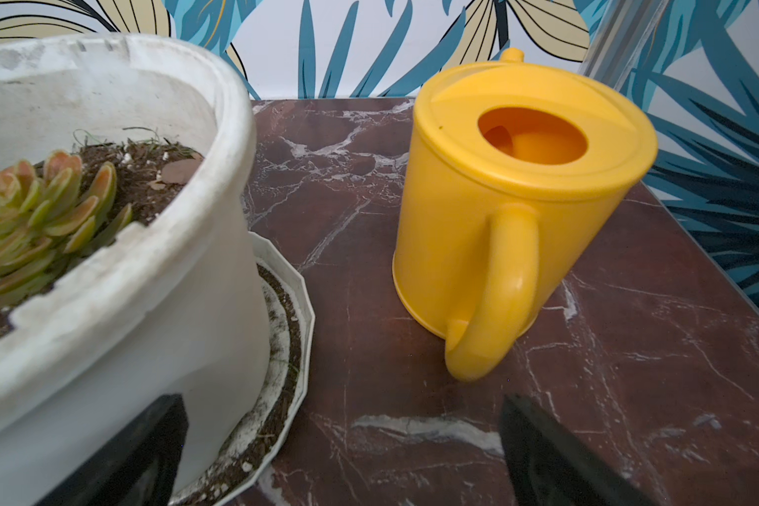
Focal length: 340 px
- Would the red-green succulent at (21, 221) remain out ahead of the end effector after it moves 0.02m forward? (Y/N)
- Y.
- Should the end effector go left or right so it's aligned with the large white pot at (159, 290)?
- Left.
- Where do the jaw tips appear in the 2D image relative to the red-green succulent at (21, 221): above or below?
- Below.
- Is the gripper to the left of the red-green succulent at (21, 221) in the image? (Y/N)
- N.
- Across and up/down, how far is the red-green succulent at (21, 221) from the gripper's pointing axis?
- 0.106m to the left, then 0.038m up.
